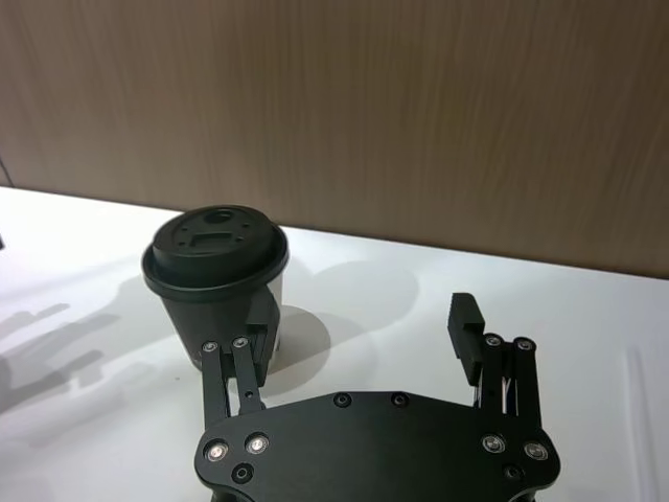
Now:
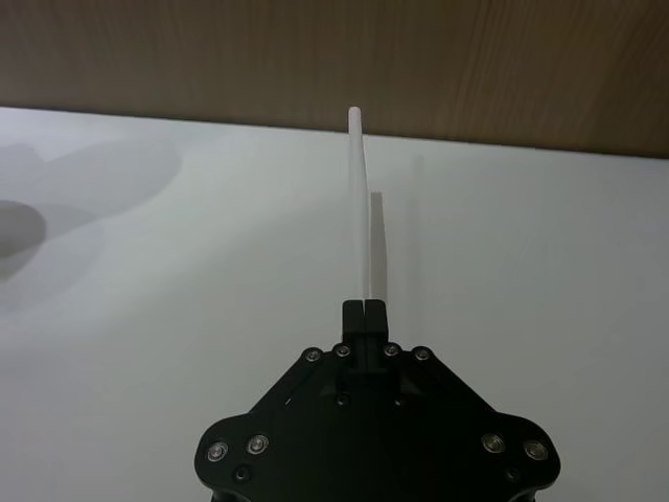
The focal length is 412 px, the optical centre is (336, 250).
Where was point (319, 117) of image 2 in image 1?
[535, 249]
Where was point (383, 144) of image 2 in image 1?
[600, 277]
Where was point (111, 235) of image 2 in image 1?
[379, 350]
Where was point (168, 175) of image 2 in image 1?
[411, 296]
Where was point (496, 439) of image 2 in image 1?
on the gripper
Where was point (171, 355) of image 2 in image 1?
hidden
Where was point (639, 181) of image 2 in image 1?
out of view
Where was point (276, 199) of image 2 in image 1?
[509, 327]
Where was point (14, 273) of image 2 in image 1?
[315, 376]
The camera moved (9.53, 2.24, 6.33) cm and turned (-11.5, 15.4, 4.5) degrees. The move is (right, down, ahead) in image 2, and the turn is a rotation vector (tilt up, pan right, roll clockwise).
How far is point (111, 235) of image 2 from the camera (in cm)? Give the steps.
Same point in image 1: (379, 350)
Lens distortion: small
Corrected for the turn = (379, 350) rotated by (11.5, -15.4, -4.5) degrees = (272, 266)
Disparity in x = 272 - 111 = 161 px
Pixels from centre = 272 - 336 = -64 px
Depth = (focal length × move right - pixels from centre × move ahead) / disparity = (412 × 9.53 - (-64) × 6.33) / 161 = (3926.36 - (-405.12)) / 161 = 4331.48 / 161 = 26.9 cm
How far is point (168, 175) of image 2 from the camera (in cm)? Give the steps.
Same point in image 1: (411, 296)
Lens distortion: small
Corrected for the turn = (411, 296) rotated by (11.5, -15.4, -4.5) degrees = (299, 211)
Disparity in x = 299 - 168 = 131 px
Pixels from centre = 299 - 336 = -37 px
Depth = (focal length × move right - pixels from centre × move ahead) / disparity = (412 × 9.53 - (-37) × 6.33) / 131 = (3926.36 - (-234.21)) / 131 = 4160.57 / 131 = 31.8 cm
